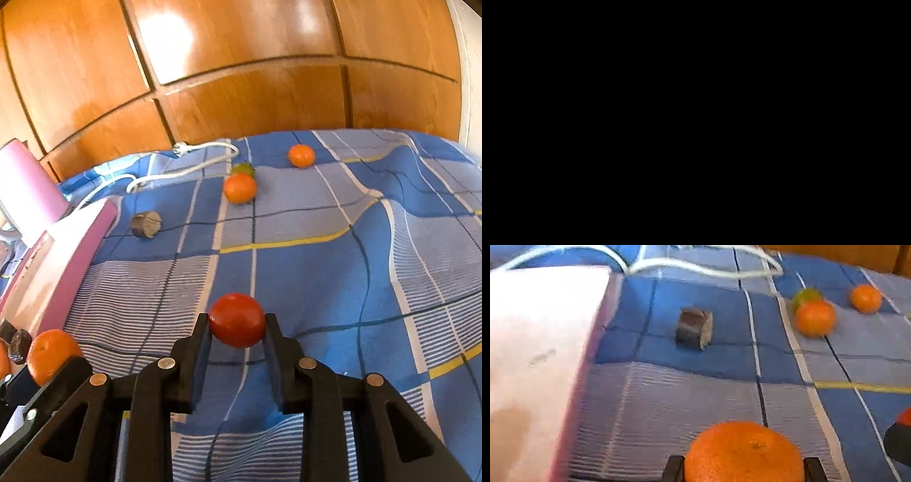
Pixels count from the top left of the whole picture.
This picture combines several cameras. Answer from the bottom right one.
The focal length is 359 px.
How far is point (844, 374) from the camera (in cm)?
29.5
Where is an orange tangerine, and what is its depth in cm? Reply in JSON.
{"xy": [744, 476], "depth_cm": 9.8}
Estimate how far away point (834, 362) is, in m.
0.311
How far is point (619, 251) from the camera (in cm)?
44.7
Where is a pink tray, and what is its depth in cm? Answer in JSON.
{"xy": [512, 339], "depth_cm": 24.9}
